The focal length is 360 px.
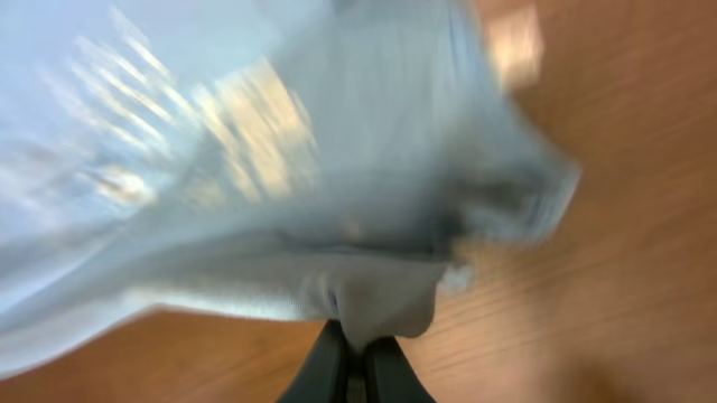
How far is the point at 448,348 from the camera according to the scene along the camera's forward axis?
0.912 ft

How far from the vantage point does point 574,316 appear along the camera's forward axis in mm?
246

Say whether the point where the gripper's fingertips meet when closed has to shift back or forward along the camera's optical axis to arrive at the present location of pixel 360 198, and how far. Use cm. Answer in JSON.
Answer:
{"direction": "forward", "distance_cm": 13.9}

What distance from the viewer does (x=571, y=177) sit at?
22.2cm

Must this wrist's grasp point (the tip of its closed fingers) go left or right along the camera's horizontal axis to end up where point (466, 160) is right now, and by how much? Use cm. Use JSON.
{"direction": "right", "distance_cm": 6.8}

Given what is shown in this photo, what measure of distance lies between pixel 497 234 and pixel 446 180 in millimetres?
53

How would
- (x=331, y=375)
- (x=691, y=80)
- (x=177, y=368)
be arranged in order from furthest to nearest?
(x=177, y=368) → (x=691, y=80) → (x=331, y=375)

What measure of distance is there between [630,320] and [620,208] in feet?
0.26

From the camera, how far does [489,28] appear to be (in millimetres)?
211

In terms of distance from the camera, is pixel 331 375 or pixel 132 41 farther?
pixel 132 41

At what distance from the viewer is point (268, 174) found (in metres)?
0.24

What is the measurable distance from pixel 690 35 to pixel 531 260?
14.9cm

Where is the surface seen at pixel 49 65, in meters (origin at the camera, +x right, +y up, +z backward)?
(-0.221, 0.097, -0.260)

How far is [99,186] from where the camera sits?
0.29 metres

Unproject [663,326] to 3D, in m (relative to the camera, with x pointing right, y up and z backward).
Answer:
(0.199, -0.082, -0.233)

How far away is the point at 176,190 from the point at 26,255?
7.95 inches

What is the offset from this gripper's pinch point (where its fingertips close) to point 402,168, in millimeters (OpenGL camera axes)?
(29, 54, -129)

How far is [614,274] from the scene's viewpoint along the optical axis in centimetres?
23.2

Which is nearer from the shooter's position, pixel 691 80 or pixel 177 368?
pixel 691 80

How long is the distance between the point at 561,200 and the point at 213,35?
240 millimetres

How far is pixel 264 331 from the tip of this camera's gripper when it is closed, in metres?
0.25

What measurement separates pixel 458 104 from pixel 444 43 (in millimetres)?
35

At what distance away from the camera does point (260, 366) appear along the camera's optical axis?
0.33m

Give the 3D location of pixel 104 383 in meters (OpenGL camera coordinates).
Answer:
(-0.280, -0.205, -0.402)

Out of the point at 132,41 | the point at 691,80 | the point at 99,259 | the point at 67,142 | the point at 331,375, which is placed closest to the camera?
the point at 331,375

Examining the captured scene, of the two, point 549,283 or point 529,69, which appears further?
point 549,283

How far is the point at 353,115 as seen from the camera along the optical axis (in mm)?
219
